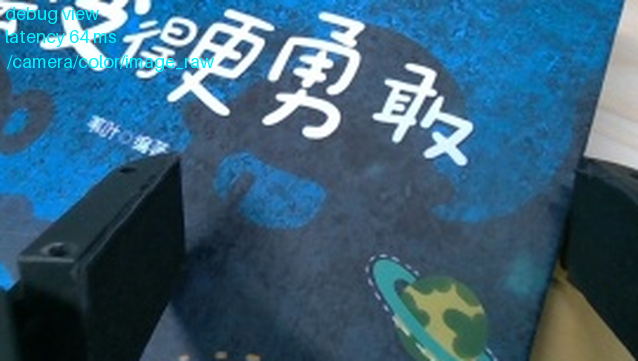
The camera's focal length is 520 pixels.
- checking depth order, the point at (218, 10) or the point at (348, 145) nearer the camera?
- The point at (348, 145), it seems.
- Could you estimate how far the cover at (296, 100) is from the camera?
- Its depth is about 104 mm.
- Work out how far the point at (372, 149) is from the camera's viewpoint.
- 98 mm.
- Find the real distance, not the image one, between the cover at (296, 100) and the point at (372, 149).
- Approximately 19 mm.
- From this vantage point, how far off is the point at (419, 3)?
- 117 mm from the camera.
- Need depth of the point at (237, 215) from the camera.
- Its depth is about 94 mm.
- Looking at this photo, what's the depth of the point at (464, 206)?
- Roughly 92 mm from the viewpoint.
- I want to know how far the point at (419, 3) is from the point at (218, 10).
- Looks like 48 mm.
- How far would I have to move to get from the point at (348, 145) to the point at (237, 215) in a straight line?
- approx 25 mm
